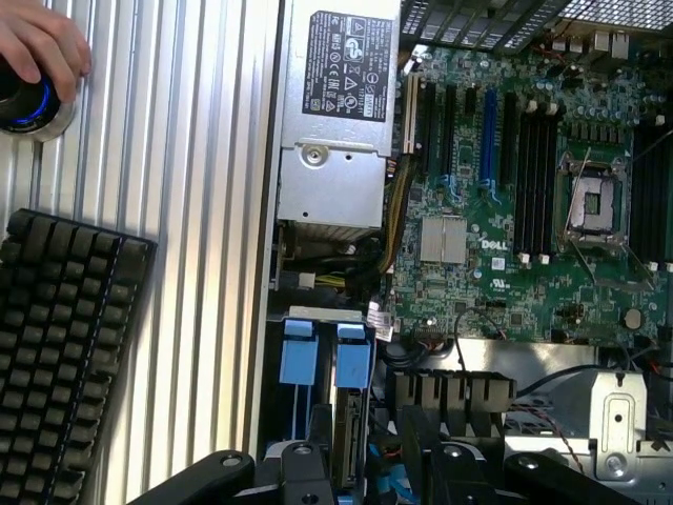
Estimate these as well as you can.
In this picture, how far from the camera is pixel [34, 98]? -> 35.4 centimeters.
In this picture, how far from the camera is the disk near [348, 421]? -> 25.4 centimeters.
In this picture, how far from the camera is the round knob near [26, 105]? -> 35.2 centimeters.
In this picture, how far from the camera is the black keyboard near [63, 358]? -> 35.3 centimeters.
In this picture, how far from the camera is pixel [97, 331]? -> 35.8 centimeters.
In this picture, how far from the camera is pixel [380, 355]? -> 39.0 centimeters.
